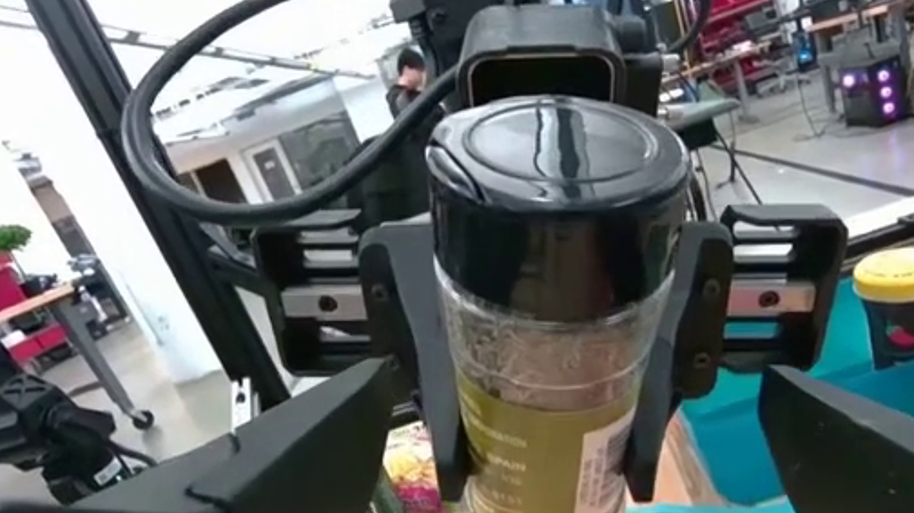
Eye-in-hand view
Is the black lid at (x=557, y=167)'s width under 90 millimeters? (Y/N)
Y
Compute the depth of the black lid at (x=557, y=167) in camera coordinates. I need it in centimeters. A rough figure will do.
Somewhere near 9 centimeters.
